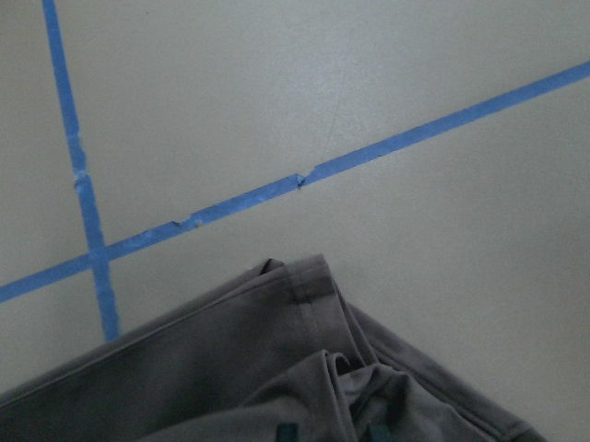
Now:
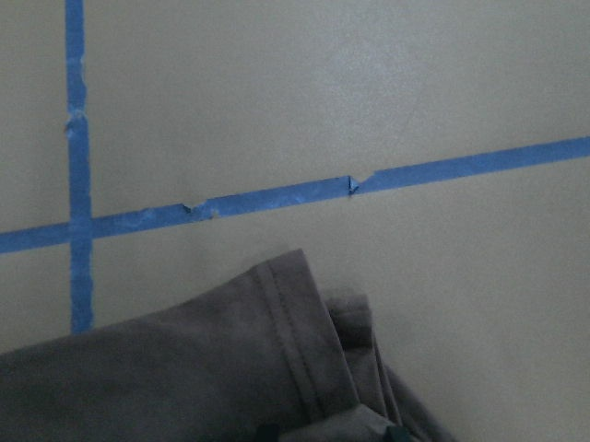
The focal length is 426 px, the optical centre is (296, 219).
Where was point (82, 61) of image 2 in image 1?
[78, 135]
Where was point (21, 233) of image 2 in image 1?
[53, 269]
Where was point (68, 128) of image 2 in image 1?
[76, 185]
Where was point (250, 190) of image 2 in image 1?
[223, 200]
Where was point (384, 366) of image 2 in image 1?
[347, 304]
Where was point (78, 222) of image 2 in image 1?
[96, 251]
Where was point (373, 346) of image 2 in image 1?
[336, 292]
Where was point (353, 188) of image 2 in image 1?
[300, 181]
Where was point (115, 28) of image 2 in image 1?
[100, 106]
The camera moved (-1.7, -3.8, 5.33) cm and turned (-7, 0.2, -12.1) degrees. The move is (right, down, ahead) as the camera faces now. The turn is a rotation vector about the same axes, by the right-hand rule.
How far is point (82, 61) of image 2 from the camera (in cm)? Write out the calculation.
In image 1: (78, 135)
Lens distortion: small
With the camera's turn undone = (78, 135) rotated by (7, -0.2, 12.1) degrees = (97, 33)
Shift in y = 33 - 61 = -28 px
Pixels from centre = 33 - 219 = -186 px
Depth = (focal length × move down - pixels from centre × move ahead) / shift = (426 × (-3.8) - (-186) × 5.33) / (-28) = (-1618.8 - (-991.38)) / (-28) = -627.42 / (-28) = 22.4 cm
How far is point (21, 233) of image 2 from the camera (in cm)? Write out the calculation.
In image 1: (53, 269)
Lens distortion: small
With the camera's turn undone = (53, 269) rotated by (7, -0.2, 12.1) degrees = (51, 165)
Shift in y = 165 - 233 = -68 px
Pixels from centre = 165 - 219 = -54 px
Depth = (focal length × move down - pixels from centre × move ahead) / shift = (426 × (-3.8) - (-54) × 5.33) / (-68) = (-1618.8 - (-287.82)) / (-68) = -1330.98 / (-68) = 19.6 cm
